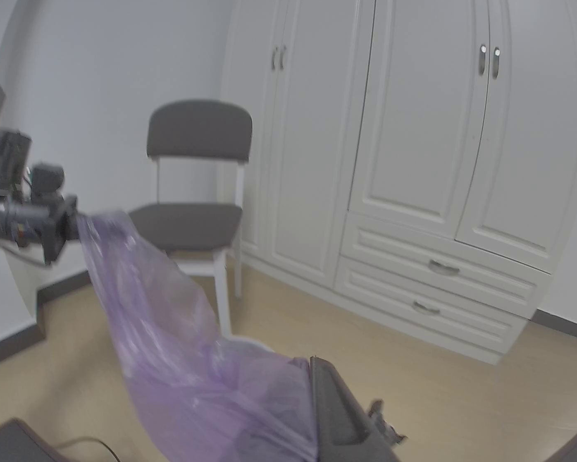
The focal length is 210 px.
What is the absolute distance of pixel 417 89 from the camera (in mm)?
560

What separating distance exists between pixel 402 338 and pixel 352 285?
12.35 inches

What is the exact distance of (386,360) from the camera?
2.127ft

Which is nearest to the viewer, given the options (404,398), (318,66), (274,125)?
(404,398)

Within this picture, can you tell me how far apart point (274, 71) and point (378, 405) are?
1.23 meters

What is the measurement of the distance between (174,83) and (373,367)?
59.86 inches

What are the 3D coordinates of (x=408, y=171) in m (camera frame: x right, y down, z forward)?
(0.401, -0.209, 0.647)

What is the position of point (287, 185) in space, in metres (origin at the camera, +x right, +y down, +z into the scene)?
(-0.007, -0.204, 0.950)

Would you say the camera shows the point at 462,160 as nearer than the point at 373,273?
Yes

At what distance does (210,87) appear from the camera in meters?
1.03

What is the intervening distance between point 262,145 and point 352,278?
2.398 feet

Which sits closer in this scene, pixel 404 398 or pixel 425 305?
pixel 404 398

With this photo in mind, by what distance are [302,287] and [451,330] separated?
0.70m

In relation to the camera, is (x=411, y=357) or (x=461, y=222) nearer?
(x=461, y=222)

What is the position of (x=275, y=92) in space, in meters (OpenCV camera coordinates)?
(-0.063, -0.614, 0.868)

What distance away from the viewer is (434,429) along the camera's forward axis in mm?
373

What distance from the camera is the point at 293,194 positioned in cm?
94.0

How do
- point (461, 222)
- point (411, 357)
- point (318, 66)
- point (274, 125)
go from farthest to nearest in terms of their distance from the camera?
point (274, 125) → point (318, 66) → point (411, 357) → point (461, 222)

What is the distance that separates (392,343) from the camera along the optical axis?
0.72 meters

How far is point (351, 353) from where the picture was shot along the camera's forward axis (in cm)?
68.8

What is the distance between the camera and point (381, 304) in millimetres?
807

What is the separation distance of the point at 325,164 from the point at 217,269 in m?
0.57

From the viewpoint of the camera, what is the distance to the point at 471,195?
21.19 inches
